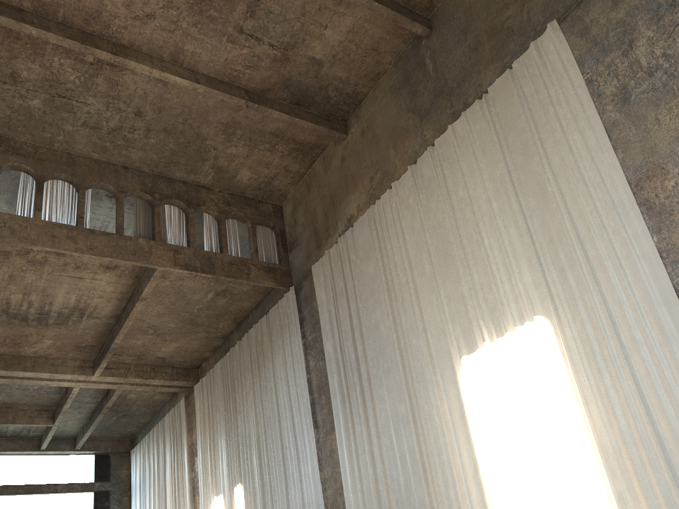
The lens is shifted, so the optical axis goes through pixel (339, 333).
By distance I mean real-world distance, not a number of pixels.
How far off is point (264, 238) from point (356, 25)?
6.37 meters

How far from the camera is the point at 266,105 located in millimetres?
13069

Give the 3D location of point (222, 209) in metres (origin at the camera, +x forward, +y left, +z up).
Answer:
(15.65, 3.14, 3.34)

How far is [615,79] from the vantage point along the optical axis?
27.0ft

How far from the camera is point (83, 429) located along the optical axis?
25256 mm

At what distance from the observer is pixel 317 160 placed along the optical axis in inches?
605

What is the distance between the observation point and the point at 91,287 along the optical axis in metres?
15.3

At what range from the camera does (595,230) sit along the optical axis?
806 centimetres

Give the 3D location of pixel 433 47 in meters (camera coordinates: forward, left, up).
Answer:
(11.77, -1.90, 5.78)

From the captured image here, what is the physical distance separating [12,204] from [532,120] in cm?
1610

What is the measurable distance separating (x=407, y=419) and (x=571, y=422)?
3.56m

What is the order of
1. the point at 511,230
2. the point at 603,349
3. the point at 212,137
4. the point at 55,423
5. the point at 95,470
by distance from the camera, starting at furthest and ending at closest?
1. the point at 95,470
2. the point at 55,423
3. the point at 212,137
4. the point at 511,230
5. the point at 603,349

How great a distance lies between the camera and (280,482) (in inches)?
586

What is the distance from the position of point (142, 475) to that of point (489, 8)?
22299mm

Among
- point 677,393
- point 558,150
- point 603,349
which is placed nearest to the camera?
point 677,393

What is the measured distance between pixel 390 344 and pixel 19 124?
9.53 m

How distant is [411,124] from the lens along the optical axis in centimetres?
1211

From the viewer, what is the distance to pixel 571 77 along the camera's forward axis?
28.5ft

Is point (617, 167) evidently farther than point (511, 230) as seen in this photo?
No

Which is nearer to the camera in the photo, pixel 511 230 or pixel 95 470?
pixel 511 230

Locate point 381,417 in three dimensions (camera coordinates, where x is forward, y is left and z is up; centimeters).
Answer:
(1166, -84, -168)

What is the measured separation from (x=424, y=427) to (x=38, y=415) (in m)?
18.3

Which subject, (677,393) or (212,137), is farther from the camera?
(212,137)
